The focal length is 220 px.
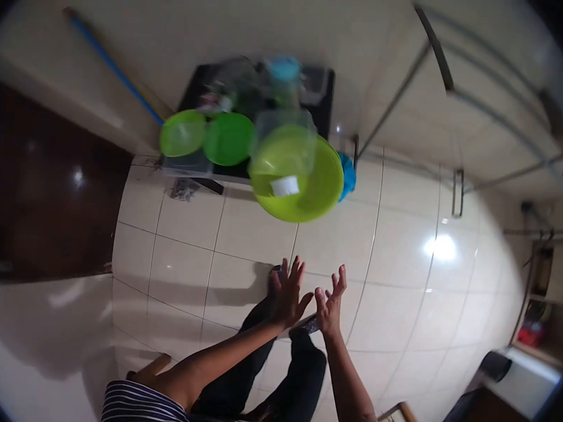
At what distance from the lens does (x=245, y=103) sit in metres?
0.525

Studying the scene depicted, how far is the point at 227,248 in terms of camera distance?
1094 millimetres

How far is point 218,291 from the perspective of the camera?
1.069 m

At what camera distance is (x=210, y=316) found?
105.7cm

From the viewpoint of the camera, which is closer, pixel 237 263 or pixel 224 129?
pixel 224 129

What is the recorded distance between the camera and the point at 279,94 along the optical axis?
1.534 ft

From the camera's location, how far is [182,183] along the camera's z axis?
1072mm

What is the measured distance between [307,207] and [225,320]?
875 mm

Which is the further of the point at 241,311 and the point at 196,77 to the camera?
the point at 241,311

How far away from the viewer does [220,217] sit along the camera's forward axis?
1.117 metres

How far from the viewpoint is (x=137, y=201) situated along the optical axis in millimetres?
1160

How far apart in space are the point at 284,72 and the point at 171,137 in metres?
0.391

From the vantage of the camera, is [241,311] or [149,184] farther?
[149,184]

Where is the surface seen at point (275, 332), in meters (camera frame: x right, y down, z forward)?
(-0.010, 0.261, 0.412)

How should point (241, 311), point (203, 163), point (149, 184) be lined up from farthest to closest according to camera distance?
point (149, 184)
point (241, 311)
point (203, 163)

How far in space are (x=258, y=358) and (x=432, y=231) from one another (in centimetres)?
112.0

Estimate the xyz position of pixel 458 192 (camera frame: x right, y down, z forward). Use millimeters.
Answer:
(1089, -117, 994)

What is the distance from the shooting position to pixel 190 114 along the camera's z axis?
571mm

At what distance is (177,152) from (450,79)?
691 millimetres

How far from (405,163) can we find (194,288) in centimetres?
136.5

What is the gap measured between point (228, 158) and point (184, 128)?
0.185 meters

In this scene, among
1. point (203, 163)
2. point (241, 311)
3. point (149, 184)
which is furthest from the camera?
point (149, 184)

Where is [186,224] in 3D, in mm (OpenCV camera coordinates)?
(-525, 72, 1119)
